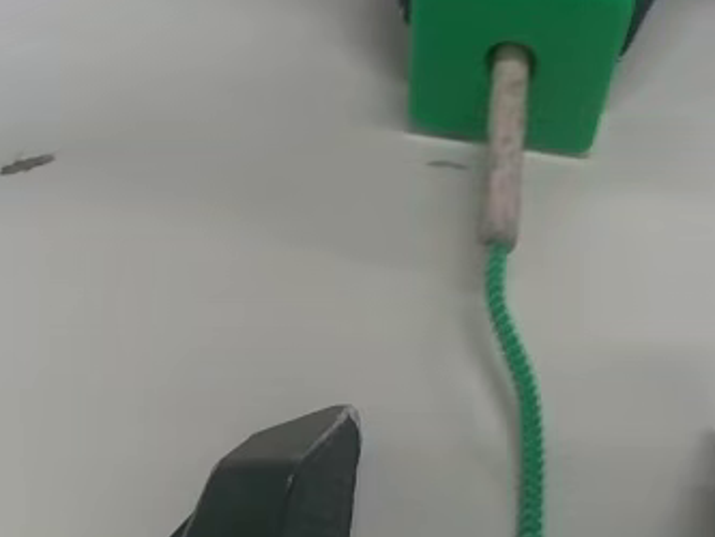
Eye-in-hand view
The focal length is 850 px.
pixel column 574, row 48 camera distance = 11.5 cm.
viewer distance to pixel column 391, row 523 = 9.7 cm.
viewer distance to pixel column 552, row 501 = 9.7 cm.
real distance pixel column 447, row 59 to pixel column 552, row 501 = 6.3 cm.
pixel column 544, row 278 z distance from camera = 11.6 cm.
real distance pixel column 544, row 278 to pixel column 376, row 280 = 2.3 cm.
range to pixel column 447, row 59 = 12.1 cm.
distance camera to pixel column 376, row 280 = 11.7 cm.
